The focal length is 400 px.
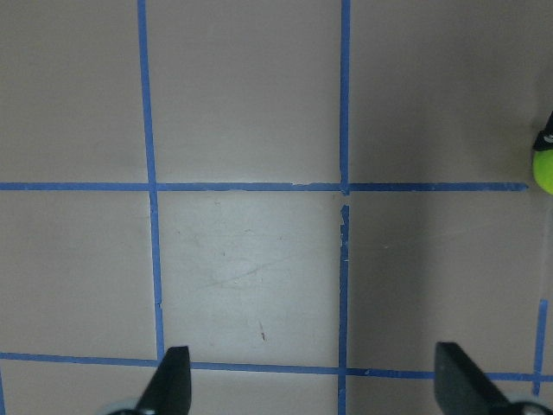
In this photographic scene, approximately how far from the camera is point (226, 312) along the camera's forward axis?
51.7cm

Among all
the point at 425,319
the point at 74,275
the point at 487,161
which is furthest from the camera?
the point at 74,275

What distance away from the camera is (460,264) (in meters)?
0.481

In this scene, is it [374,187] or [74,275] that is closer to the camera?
[374,187]

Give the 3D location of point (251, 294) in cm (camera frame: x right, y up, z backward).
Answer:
(-3.4, -10.9, -51.0)

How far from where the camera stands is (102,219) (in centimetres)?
51.3

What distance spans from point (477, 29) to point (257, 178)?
11.73 inches

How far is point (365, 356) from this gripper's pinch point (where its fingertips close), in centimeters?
38.4

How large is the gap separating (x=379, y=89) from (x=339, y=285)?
0.239 meters

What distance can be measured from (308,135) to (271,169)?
0.196ft

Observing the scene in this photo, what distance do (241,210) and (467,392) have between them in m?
0.394

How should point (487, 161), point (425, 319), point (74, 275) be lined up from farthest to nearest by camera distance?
point (74, 275) → point (425, 319) → point (487, 161)

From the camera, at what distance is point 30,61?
492 mm

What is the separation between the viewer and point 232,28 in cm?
46.5

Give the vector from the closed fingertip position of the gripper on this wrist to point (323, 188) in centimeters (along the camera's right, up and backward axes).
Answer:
(4.2, 8.2, -32.2)

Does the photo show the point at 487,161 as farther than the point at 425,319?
No

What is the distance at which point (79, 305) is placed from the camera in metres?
0.533

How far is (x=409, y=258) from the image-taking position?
1.592 ft

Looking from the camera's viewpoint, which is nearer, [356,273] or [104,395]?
[356,273]

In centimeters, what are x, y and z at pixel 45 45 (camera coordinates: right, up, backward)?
(-28.5, 20.0, -48.7)

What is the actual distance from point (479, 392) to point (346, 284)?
1.274 ft

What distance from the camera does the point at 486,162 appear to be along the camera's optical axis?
461mm

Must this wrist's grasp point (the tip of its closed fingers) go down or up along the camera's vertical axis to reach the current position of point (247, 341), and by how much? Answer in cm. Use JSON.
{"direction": "down", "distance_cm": 11.4}

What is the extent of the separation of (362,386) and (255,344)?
147 millimetres

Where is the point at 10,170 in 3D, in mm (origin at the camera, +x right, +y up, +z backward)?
(-345, 49, -515)

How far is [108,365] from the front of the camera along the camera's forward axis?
0.542 meters

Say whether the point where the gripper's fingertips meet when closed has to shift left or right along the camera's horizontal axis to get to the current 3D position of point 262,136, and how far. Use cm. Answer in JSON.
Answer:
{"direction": "left", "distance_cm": 3.2}
